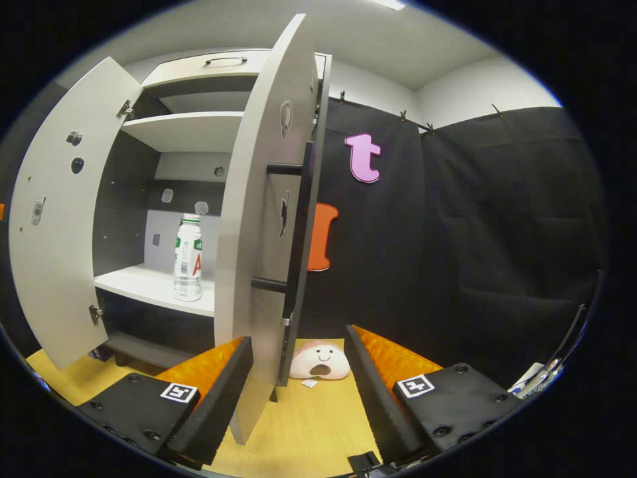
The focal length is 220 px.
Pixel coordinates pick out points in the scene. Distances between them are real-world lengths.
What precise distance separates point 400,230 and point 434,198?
292 mm

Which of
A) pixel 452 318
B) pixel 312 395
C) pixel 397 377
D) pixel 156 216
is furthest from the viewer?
pixel 452 318

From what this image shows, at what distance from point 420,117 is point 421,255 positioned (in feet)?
5.211

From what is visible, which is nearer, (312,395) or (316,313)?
(312,395)

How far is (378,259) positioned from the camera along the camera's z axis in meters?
0.973

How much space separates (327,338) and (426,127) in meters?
1.466

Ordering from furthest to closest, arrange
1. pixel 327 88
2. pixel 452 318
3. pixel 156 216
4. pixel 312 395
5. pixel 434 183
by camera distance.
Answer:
pixel 434 183
pixel 452 318
pixel 156 216
pixel 312 395
pixel 327 88

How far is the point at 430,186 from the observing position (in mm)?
1017

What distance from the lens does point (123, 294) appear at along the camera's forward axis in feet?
1.010

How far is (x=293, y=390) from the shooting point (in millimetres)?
498

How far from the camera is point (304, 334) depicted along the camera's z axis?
0.917 meters

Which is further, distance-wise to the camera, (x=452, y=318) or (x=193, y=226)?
(x=452, y=318)

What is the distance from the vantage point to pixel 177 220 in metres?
0.611

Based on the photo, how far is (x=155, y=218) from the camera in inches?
23.01

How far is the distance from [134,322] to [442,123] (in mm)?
2455

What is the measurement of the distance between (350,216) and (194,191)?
0.653 metres

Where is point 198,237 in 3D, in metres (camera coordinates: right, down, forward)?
(-0.253, -0.005, 0.398)

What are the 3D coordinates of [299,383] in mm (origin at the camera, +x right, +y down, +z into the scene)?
(-43, 529, 536)

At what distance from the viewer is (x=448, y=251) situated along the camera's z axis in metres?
0.912

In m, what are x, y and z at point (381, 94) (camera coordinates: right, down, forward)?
(0.625, -1.460, 1.428)

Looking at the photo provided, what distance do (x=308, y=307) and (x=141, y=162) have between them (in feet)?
3.069

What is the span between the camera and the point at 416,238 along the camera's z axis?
101.1 centimetres

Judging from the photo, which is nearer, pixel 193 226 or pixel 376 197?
pixel 193 226
